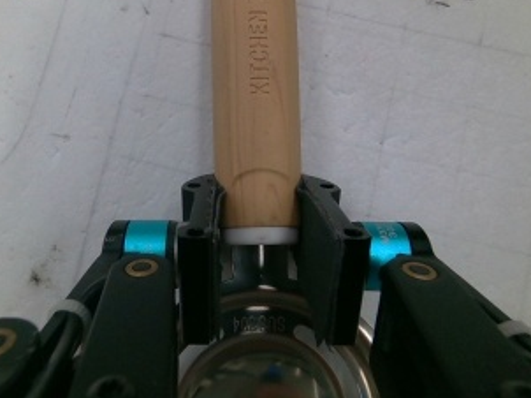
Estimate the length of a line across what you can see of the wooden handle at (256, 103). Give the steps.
Actual span ≈ 1.9 cm
Edges: (212, 105), (297, 103)
Span in the image = √((297 − 212)² + (105 − 103)²) = 85 px
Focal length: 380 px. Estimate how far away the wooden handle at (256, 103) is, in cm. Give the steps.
Distance from the camera = focal length × actual span / span in the image = 380 × 1.9 / 85 = 8.5 cm
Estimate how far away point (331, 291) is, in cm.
7.2
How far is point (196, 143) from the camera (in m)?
0.114
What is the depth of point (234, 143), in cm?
8.5
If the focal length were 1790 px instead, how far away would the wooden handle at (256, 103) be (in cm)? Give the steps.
Distance from the camera = focal length × actual span / span in the image = 1790 × 1.9 / 85 = 40.0 cm
